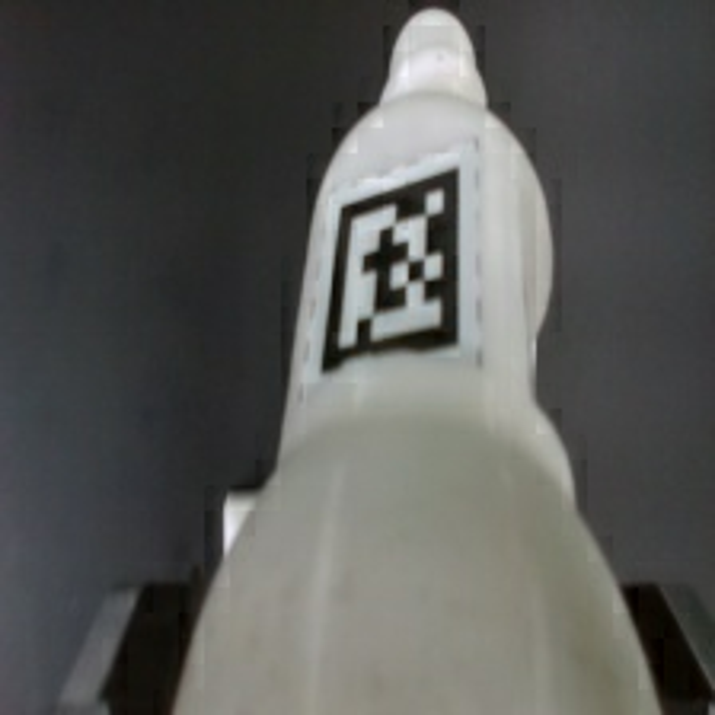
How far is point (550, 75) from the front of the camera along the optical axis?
0.22m

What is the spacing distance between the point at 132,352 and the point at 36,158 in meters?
0.05

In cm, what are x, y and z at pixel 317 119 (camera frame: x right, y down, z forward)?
(-1.8, -5.2, 20.2)

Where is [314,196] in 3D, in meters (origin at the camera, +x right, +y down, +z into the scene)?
(-0.019, -0.035, 0.202)

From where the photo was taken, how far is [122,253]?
7.56 inches

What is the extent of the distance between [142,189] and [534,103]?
0.527ft

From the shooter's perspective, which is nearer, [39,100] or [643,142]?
[39,100]

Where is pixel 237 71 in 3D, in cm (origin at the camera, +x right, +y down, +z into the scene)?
(-4.9, -6.1, 19.7)

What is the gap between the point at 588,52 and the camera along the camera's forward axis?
21.8 cm

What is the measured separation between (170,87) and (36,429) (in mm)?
88

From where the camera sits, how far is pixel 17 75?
0.608 ft

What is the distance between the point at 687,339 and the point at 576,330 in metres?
0.05

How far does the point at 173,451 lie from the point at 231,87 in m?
0.08

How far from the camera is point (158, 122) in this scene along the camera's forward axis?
0.633 ft

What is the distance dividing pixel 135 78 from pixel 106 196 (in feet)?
0.09

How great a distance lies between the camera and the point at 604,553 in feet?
0.74

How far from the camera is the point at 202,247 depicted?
0.644 feet

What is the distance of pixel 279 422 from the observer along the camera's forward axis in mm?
202

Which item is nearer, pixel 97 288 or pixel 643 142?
pixel 97 288

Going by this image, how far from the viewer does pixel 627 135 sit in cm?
22.2

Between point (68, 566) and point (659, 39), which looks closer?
point (68, 566)
